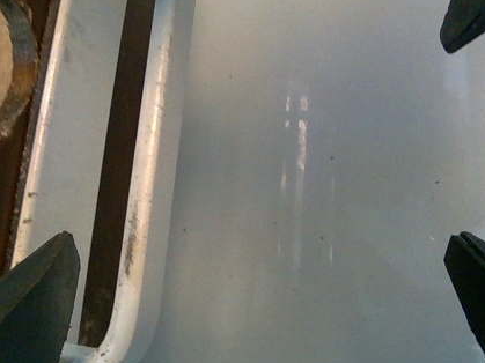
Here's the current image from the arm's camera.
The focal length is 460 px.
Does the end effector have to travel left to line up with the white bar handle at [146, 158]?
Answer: yes
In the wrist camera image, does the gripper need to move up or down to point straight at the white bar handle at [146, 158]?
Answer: up
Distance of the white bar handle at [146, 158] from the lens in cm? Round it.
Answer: 11
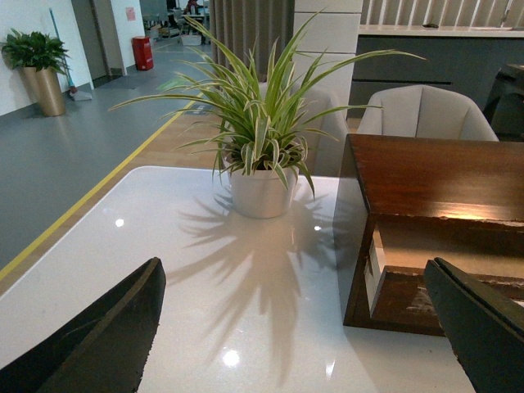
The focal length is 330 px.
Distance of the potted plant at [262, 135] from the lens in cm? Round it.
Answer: 50
